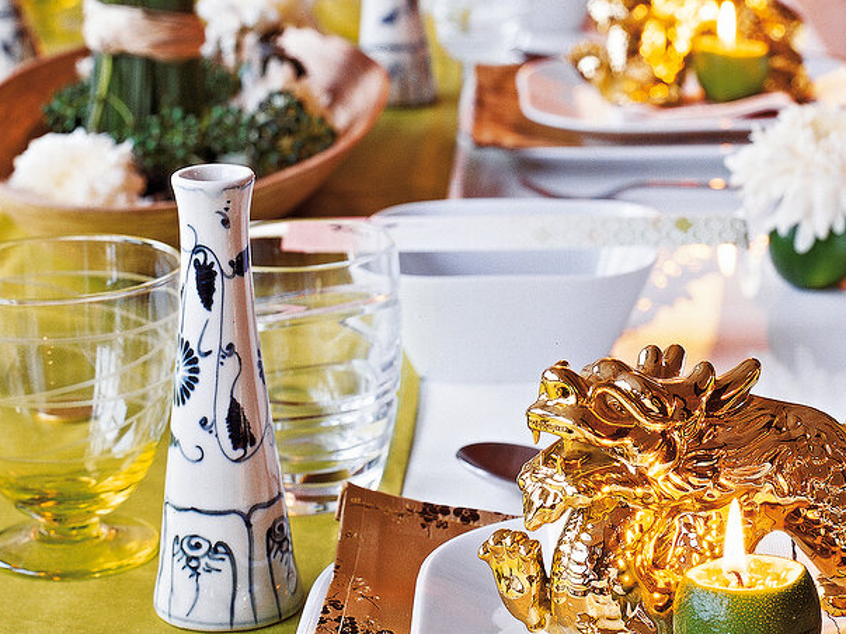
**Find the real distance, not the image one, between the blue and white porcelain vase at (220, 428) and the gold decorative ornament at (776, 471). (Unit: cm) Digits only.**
22.6

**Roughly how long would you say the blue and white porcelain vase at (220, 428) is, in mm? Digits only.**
186

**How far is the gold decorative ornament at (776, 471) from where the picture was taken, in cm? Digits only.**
89.6

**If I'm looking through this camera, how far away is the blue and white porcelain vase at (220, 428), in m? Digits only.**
0.966

